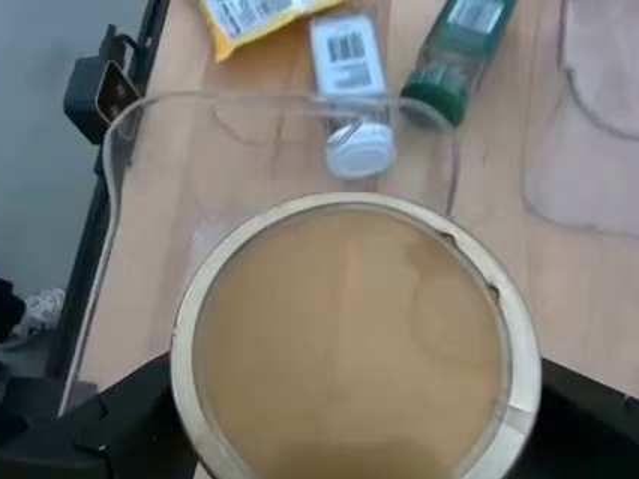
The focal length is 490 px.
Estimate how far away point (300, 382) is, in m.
0.077
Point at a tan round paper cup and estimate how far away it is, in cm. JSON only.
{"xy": [357, 353], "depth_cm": 7.9}
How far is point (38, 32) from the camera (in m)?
1.581
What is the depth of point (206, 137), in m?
0.360
